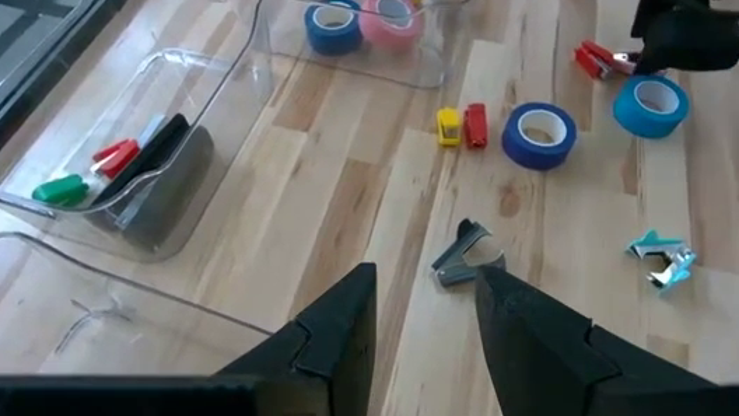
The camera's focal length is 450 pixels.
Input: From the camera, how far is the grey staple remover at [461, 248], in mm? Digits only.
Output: 365
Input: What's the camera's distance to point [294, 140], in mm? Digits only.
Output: 444
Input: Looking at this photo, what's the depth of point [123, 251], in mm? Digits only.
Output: 382
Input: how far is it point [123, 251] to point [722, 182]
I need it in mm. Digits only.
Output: 540
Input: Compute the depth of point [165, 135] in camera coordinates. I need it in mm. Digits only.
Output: 406
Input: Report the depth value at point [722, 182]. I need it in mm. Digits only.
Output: 409
